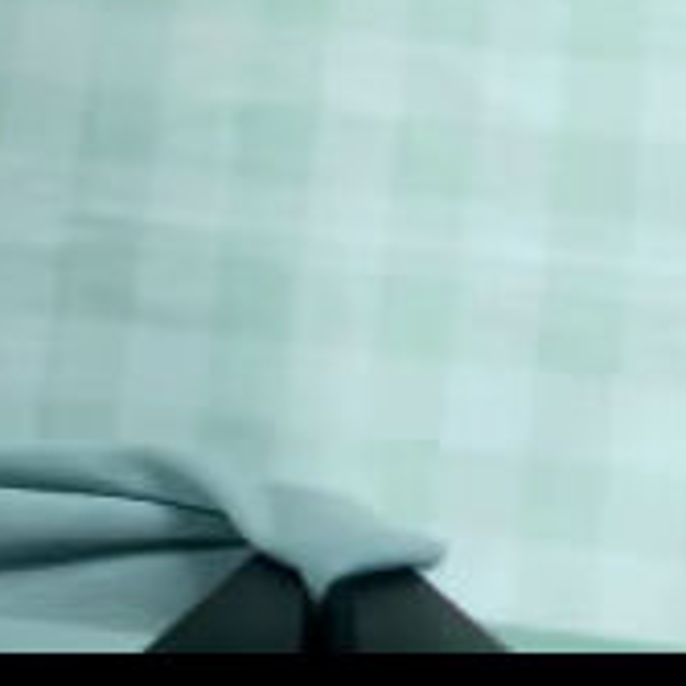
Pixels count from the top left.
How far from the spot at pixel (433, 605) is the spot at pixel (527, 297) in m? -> about 0.286 m
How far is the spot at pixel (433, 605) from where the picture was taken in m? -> about 0.147 m
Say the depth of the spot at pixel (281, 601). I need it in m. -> about 0.148 m
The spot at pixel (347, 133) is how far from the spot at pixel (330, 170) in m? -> about 0.019 m
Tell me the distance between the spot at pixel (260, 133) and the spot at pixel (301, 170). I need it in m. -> about 0.025 m
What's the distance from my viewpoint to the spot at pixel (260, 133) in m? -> about 0.423 m
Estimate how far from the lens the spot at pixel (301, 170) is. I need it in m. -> about 0.421 m
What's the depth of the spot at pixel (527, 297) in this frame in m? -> about 0.418 m
